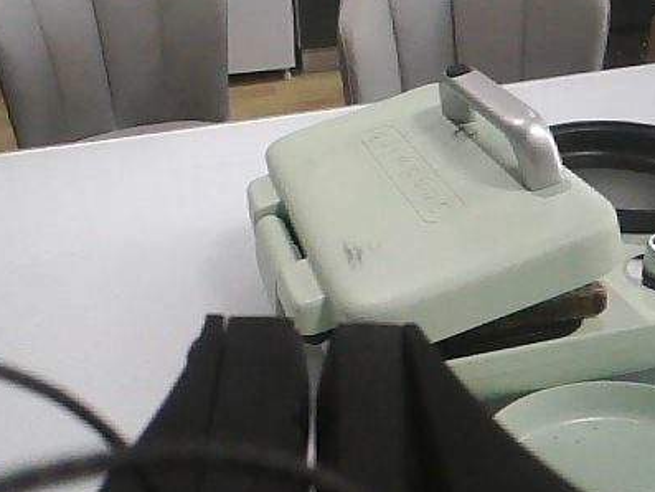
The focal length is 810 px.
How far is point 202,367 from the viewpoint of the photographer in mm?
102

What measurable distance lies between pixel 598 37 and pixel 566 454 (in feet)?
3.52

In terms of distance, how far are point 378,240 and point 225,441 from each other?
0.38 metres

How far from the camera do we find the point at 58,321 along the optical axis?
1.970 feet

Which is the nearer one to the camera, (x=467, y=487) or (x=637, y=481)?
(x=467, y=487)

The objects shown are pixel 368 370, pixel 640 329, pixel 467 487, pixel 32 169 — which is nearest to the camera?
pixel 467 487

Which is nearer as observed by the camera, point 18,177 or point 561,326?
point 561,326

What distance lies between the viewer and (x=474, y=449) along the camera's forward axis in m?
0.08

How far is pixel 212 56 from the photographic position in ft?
5.53

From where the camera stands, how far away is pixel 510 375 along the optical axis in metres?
0.46

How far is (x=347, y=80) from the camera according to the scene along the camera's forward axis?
1.34 metres

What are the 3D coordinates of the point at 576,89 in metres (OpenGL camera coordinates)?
(0.302, 0.189, -0.976)

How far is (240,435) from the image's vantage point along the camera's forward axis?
0.09m

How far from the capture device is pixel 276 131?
0.91 metres

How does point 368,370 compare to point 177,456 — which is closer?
point 177,456

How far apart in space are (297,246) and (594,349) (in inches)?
7.36

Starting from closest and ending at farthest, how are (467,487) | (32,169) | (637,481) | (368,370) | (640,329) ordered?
(467,487) < (368,370) < (637,481) < (640,329) < (32,169)

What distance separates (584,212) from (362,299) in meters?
0.13

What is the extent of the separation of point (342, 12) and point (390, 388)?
128.2cm

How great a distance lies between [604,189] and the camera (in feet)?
2.03

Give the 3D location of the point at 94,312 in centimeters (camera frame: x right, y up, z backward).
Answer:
(-17.3, -4.9, -60.7)

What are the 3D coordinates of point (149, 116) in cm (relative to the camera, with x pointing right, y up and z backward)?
(-39.4, 28.6, -177.2)
